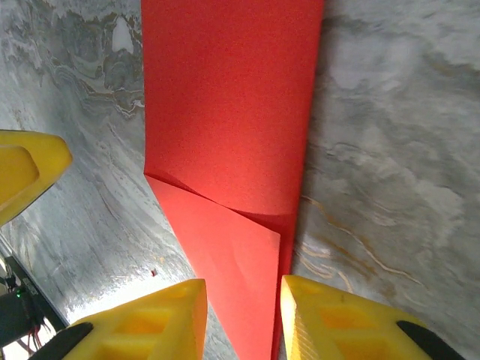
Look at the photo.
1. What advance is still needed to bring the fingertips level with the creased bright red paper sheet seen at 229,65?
about 2.1in
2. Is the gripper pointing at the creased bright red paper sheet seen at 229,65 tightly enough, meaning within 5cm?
no
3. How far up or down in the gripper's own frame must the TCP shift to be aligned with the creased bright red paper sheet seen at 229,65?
up by 2.5in
